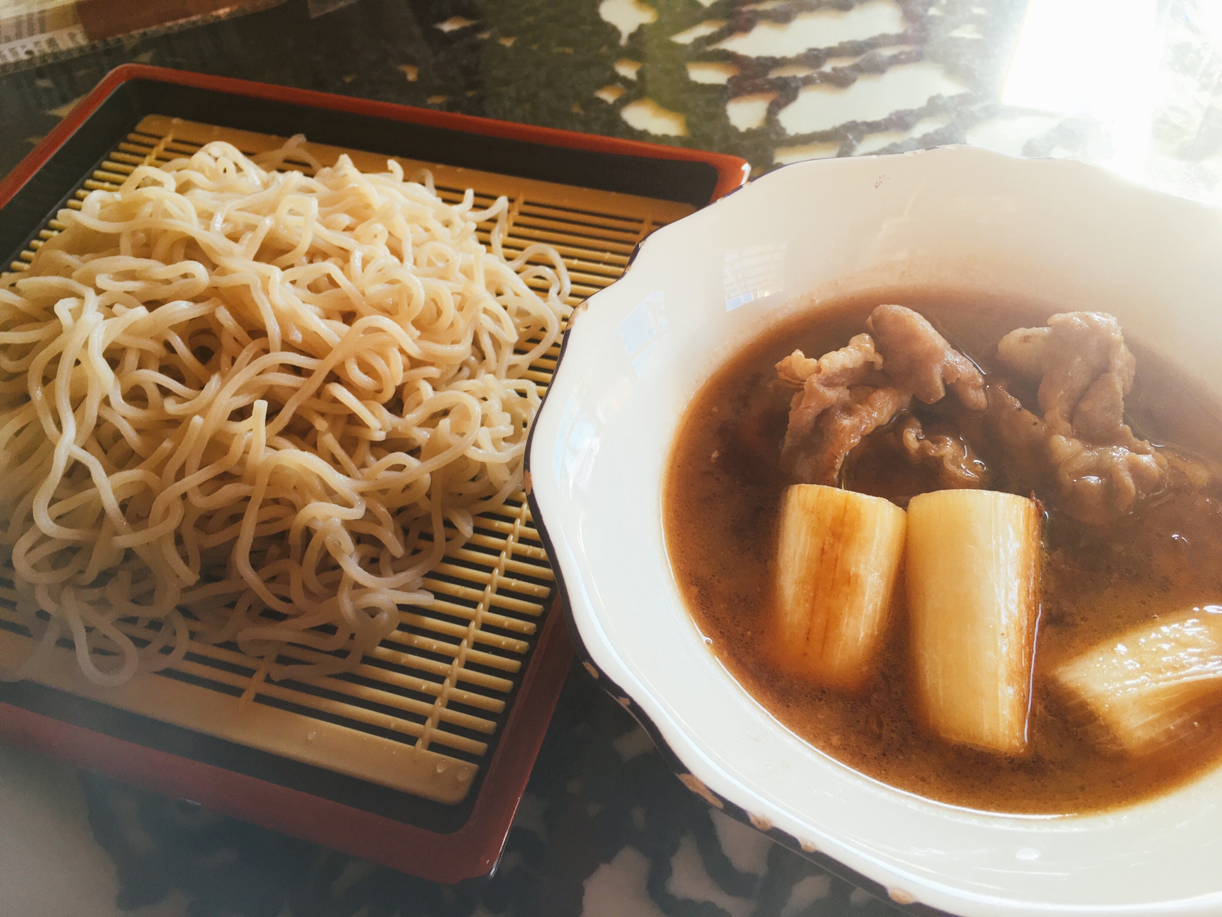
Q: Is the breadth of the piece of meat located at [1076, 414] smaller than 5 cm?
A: yes
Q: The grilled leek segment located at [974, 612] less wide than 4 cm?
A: yes
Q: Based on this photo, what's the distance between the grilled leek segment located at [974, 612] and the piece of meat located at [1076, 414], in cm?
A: about 4.3 cm
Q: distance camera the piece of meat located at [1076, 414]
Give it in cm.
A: about 16.3 cm
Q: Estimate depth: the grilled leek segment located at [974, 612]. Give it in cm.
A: about 14.4 cm
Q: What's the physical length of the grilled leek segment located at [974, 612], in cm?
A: about 3.8 cm
